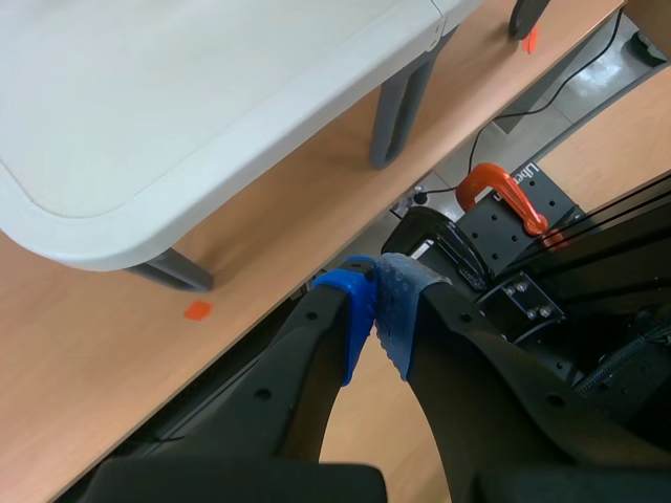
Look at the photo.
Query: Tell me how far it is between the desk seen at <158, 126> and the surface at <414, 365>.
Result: roughly 19.3 cm
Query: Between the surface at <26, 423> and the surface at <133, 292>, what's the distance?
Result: roughly 15.9 cm
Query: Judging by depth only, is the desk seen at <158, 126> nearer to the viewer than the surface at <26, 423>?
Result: yes
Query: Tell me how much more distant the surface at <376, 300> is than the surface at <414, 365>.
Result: roughly 2.1 cm
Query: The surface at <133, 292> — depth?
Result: roughly 42.9 cm
